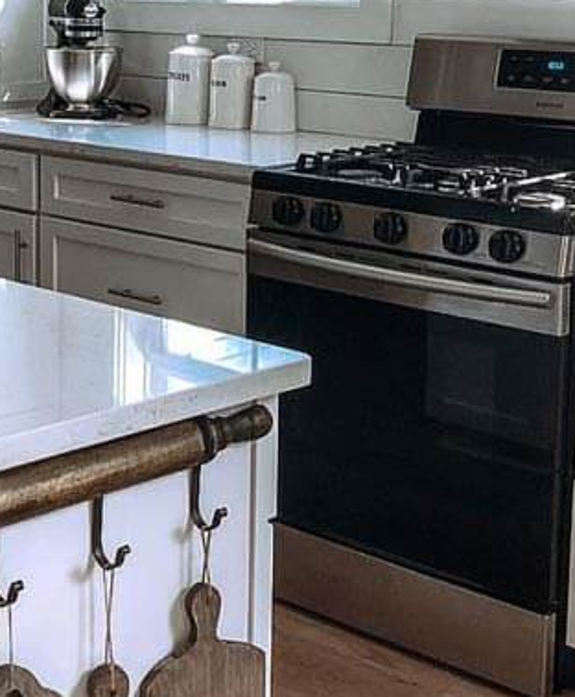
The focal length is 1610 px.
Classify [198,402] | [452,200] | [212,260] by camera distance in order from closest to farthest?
[198,402] < [452,200] < [212,260]

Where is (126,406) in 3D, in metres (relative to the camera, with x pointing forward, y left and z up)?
(1.54, 0.15, -0.06)

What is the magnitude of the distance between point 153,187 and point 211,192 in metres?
0.20

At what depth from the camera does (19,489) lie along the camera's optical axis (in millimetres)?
1474

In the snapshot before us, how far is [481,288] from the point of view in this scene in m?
2.95

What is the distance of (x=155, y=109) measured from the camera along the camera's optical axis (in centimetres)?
455

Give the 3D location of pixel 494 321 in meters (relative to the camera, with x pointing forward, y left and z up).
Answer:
(2.95, -0.38, 0.05)

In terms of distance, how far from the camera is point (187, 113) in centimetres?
424

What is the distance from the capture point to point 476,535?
121 inches

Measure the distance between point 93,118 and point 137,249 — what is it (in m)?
0.80

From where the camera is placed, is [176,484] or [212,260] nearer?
[176,484]

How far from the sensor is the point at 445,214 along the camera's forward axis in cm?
300

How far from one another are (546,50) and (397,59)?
1.65 feet

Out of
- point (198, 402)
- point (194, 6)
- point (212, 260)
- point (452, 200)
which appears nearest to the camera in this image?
point (198, 402)

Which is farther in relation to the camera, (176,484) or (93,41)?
(93,41)

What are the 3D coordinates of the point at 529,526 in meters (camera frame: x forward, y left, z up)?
(2.99, -0.44, -0.32)

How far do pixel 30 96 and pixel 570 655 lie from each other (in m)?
2.52

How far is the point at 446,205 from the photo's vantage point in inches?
118

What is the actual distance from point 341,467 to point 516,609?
463 mm

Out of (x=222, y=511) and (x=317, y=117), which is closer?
(x=222, y=511)

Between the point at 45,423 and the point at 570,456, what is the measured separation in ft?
5.43

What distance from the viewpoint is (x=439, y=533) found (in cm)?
312

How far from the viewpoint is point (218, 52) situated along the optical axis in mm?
4334
